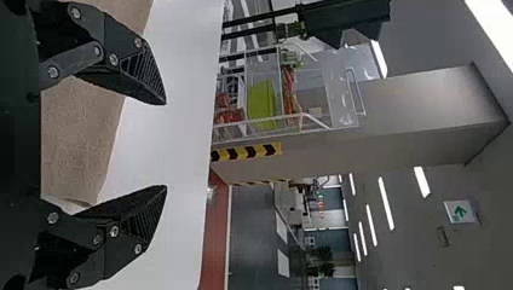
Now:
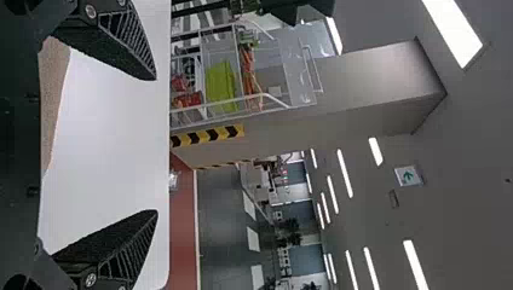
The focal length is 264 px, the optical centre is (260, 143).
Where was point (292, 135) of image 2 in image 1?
[330, 158]
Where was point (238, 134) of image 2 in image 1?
[276, 153]
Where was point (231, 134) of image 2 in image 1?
[269, 152]
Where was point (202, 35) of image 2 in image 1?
[247, 56]
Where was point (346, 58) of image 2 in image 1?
[392, 81]
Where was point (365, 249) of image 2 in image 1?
[407, 288]
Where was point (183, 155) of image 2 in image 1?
[220, 170]
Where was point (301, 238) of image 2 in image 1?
[334, 269]
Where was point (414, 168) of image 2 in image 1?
[468, 203]
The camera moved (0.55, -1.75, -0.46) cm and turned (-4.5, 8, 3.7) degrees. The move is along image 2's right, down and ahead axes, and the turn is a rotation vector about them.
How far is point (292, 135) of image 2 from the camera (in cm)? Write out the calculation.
In image 1: (330, 158)
Lens distortion: small
Corrected for the turn = (330, 158) rotated by (4.5, -8, -3.7) degrees = (292, 134)
Shift in y = 134 - 135 = -1 px, too small to triangulate
Depth by eye ~ 277.8 cm
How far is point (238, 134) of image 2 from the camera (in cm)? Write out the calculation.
In image 1: (276, 153)
Lens distortion: small
Corrected for the turn = (276, 153) rotated by (4.5, -8, -3.7) degrees = (239, 132)
Shift in y = 132 - 134 = -2 px, too small to triangulate
Depth by eye ~ 258.8 cm
